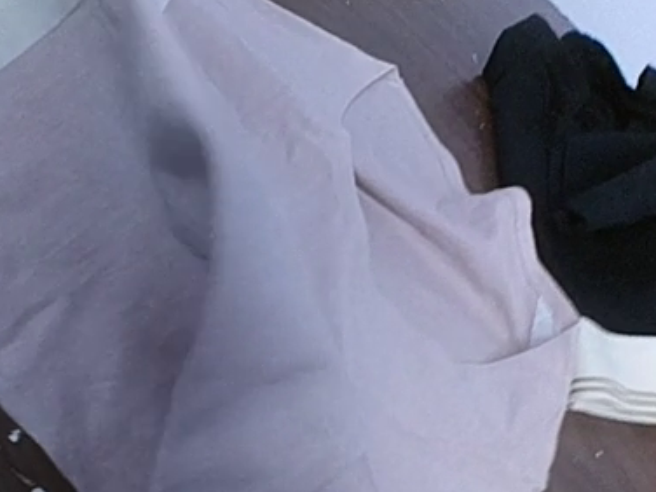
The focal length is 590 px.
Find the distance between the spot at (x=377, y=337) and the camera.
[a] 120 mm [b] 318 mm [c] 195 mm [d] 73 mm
[c] 195 mm
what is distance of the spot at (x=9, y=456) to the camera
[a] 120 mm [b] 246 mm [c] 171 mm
[a] 120 mm
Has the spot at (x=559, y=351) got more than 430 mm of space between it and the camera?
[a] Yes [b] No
[b] No
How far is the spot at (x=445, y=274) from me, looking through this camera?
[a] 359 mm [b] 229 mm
[b] 229 mm
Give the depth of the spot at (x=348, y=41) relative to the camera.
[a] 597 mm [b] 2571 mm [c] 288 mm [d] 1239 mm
[c] 288 mm
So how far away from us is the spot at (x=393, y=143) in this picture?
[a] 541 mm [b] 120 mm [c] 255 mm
[c] 255 mm
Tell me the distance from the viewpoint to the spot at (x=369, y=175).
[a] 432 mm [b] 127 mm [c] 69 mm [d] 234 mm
[d] 234 mm
